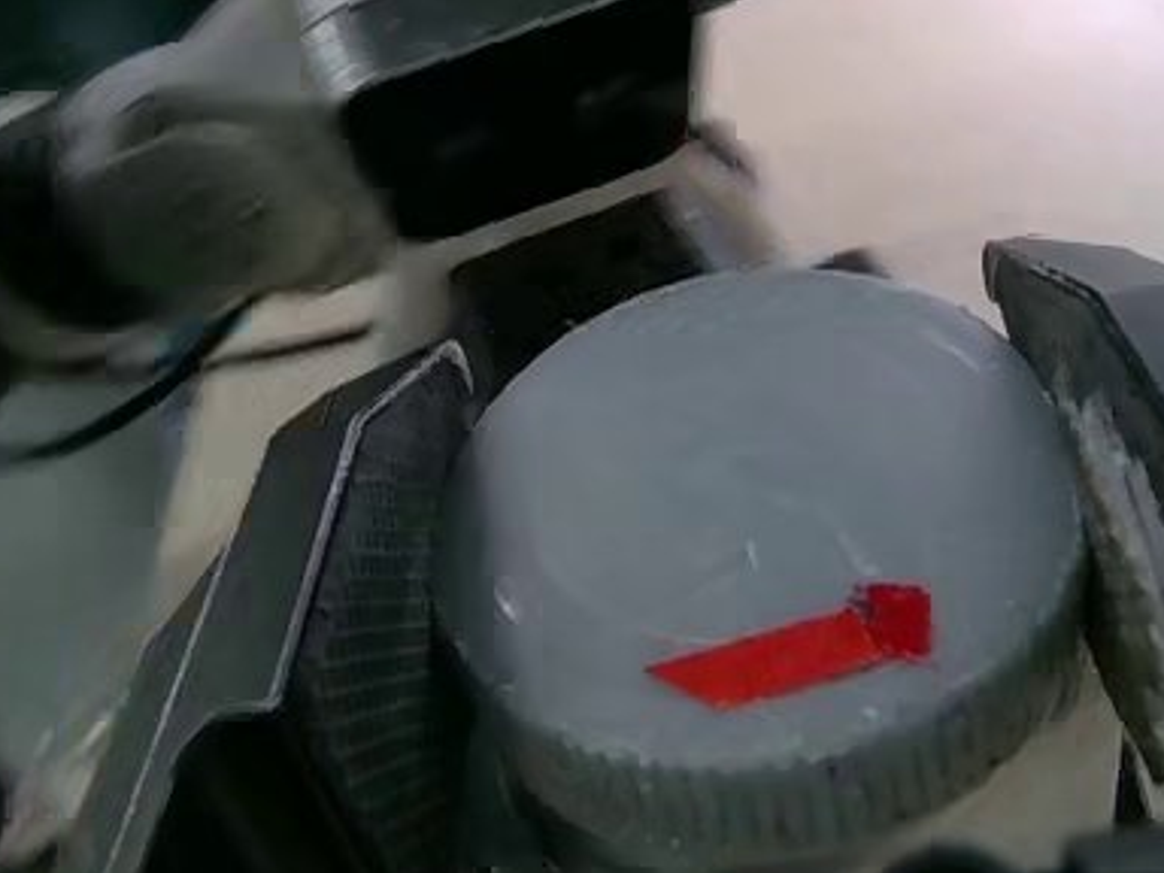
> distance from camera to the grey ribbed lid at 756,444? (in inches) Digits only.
3.5
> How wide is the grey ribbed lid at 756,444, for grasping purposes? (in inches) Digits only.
1.7
